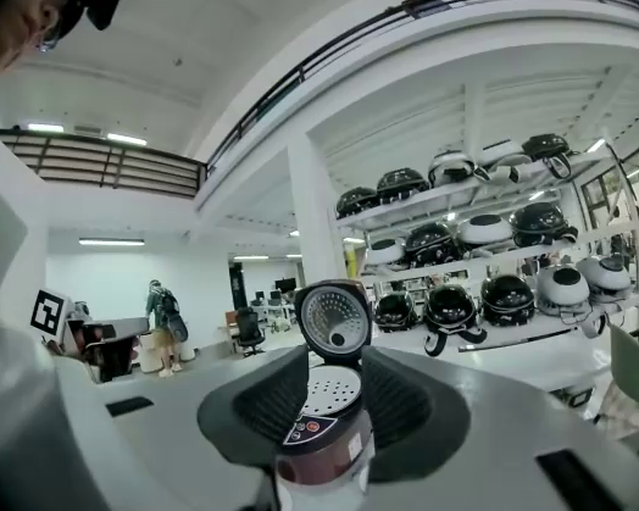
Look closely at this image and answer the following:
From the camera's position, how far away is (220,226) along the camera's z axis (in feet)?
10.475

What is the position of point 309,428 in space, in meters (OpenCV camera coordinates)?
(-0.024, 0.327, 0.271)

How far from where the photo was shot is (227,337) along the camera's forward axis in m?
4.088

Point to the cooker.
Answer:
[324, 435]

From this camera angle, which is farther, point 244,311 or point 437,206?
point 244,311

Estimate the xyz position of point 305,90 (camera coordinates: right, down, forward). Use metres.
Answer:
(-0.130, -1.348, 1.224)

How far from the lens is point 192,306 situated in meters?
3.644

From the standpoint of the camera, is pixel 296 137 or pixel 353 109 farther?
pixel 296 137

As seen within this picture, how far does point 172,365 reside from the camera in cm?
245.6

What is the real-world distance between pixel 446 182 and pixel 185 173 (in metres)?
3.913

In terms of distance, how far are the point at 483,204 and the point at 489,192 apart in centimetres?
19.5

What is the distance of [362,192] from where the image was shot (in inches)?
49.41

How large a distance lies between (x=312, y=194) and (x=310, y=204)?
2.90 inches

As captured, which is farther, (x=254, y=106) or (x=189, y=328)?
(x=189, y=328)

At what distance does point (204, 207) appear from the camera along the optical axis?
2685mm

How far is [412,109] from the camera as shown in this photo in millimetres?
1397

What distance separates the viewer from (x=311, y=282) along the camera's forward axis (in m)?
1.329

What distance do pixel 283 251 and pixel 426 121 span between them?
563.0cm
